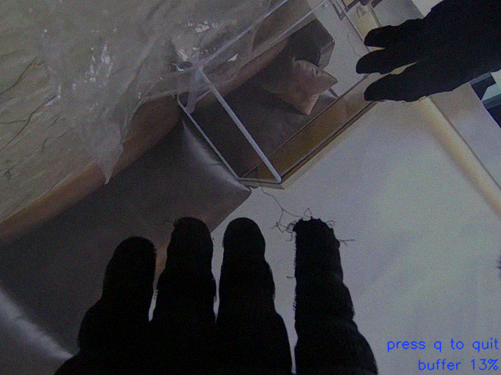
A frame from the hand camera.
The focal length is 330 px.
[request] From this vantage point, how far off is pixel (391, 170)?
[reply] I'd estimate 92.3 centimeters.
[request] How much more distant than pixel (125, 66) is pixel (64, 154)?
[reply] Roughly 15.1 centimeters farther from the camera.
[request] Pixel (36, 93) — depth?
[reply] Depth: 21.9 centimeters.
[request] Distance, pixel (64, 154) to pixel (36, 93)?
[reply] Looks like 18.8 centimeters.
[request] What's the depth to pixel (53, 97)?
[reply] About 24.3 centimeters.
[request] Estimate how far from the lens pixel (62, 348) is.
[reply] 41.7 centimeters.
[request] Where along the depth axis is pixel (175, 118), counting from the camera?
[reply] 64.1 centimeters from the camera.
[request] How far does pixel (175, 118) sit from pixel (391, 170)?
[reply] Around 60.5 centimeters, point to point.
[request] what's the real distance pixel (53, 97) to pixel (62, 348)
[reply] Roughly 35.0 centimeters in a straight line.
